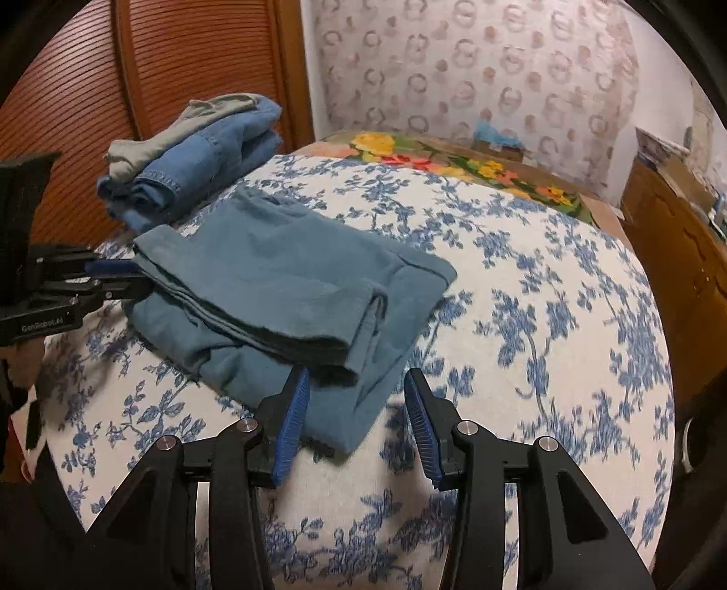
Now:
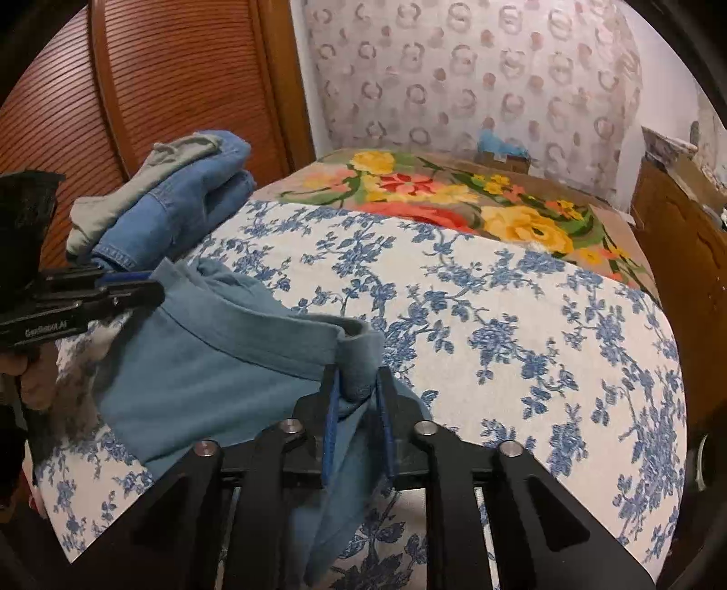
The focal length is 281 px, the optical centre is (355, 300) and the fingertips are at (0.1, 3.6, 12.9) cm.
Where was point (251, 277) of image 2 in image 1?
[291, 199]
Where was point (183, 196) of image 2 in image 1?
[227, 138]
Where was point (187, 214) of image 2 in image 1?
[230, 154]
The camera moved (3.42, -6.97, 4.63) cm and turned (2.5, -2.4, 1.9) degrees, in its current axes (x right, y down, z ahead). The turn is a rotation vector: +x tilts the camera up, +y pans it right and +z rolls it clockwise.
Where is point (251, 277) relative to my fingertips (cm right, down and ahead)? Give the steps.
In image 1: (291, 199)
Lens distortion: too large to triangulate
Estimated depth: about 23.0 cm
Right of the camera: about -9.0 cm
Down from the camera: about -2.0 cm
From the fingertips = (right, down, depth) - fingertips = (-9.0, -2.0, 23.0) - (0.1, 3.6, 12.9) = (-9.1, -5.6, 10.1) cm
Would closing now pinch that exact spot? no
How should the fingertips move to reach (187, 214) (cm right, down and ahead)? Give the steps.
In image 1: (230, 154)
Lens distortion: significant, but it mostly cancels in the depth
Corrected for the turn = (230, 154) rotated by (-2.5, 2.4, -1.9) degrees = (242, 175)
Disparity in x = 242 - 187 = 55 px
Pixels from centre = 242 - 355 = -113 px
Depth = (focal length * move right - pixels from centre * move ahead) / disparity = (281 * 3.42 - (-113) * 4.63) / 55 = (961.02 - (-523.19)) / 55 = 1484.21 / 55 = 27.0 cm
Right of the camera: about -19.3 cm
Down from the camera: about -9.9 cm
From the fingertips = (right, down, depth) - fingertips = (-19.3, -9.9, 27.0) - (0.1, 3.6, 12.9) = (-19.4, -13.5, 14.1) cm
Would closing now pinch that exact spot? no
